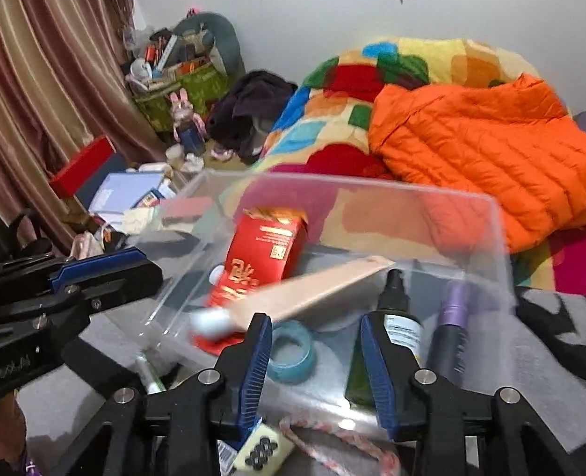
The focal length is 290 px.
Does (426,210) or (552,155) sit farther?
(552,155)

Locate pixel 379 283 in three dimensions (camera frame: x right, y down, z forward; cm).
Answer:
(6.9, 3.6, 22.1)

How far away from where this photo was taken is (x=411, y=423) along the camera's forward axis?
5.9 centimetres

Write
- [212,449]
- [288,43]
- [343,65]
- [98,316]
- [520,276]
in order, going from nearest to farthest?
[212,449]
[98,316]
[520,276]
[343,65]
[288,43]

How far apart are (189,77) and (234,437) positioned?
5.768ft

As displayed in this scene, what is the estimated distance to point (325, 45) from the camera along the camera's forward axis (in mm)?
1383

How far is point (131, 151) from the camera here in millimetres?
1612

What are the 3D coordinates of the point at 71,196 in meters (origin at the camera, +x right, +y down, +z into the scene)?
(-0.825, -0.165, 0.834)

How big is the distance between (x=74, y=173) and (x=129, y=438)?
113.4cm

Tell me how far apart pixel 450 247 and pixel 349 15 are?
5.177ft

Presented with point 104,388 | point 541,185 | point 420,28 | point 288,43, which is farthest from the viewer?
point 288,43

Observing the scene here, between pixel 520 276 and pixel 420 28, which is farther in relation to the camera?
pixel 420 28

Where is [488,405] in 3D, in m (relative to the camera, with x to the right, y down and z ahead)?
(0.054, 0.047, 0.057)

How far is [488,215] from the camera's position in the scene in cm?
16.3

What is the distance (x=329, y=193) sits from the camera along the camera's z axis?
22.4 centimetres

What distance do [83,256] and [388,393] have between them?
2.634ft

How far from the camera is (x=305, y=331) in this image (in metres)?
0.190

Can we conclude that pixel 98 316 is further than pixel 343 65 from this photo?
No

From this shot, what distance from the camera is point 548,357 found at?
12.6 centimetres

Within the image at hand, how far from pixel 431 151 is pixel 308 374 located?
39.5 centimetres

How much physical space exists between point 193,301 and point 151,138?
6.032 ft

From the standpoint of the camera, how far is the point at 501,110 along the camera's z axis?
1.243 ft

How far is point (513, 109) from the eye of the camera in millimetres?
371
